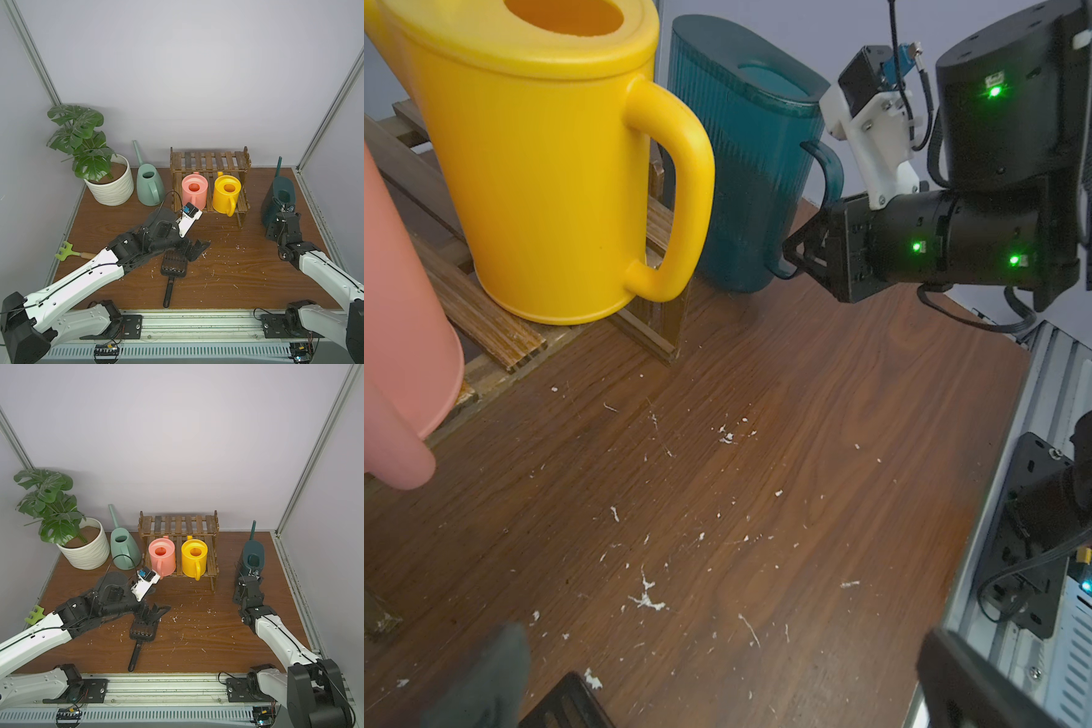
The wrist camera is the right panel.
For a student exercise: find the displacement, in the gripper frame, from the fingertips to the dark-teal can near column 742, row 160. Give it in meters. 0.02 m to the right, 0.09 m up and 0.36 m forward in the hand's frame.
